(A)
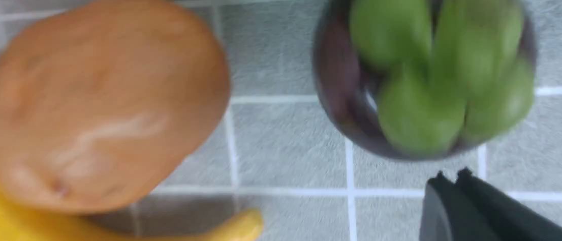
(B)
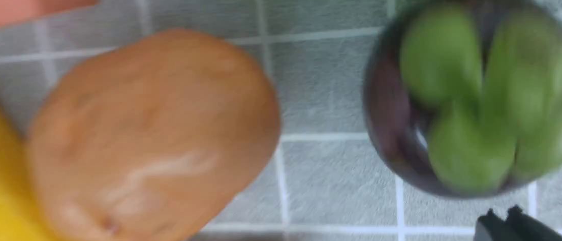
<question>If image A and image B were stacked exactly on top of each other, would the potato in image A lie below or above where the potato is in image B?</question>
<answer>above</answer>
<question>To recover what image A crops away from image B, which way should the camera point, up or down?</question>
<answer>up</answer>
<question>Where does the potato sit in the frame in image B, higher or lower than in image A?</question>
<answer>lower</answer>
